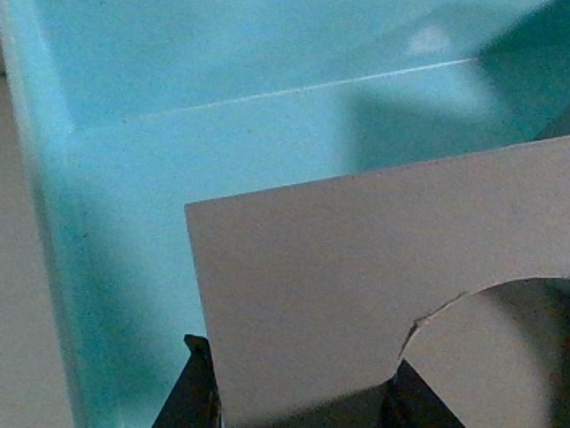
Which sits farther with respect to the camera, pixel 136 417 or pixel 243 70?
pixel 243 70

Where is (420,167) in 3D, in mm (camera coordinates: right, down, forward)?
(19, -7, 93)

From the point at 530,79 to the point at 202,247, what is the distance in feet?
1.067

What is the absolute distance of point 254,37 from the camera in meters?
0.284

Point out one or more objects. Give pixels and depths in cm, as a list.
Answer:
- box (243, 28): 27.6 cm

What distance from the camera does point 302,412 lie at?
3.41 inches

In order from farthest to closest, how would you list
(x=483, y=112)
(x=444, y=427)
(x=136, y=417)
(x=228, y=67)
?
(x=483, y=112)
(x=228, y=67)
(x=136, y=417)
(x=444, y=427)

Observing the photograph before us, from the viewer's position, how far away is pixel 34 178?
0.176 meters

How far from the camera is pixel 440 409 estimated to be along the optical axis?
8.6 cm

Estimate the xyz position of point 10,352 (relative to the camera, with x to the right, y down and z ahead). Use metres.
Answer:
(-0.111, 0.056, 0.250)

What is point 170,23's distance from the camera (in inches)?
10.15

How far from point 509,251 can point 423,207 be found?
0.045 feet

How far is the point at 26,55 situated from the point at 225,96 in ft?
0.398

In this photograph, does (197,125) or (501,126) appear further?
(501,126)

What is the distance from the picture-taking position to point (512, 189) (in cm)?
9.5

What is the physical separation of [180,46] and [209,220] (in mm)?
199

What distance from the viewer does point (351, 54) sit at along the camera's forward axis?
0.320 meters

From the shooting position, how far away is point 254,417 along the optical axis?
8.6 cm
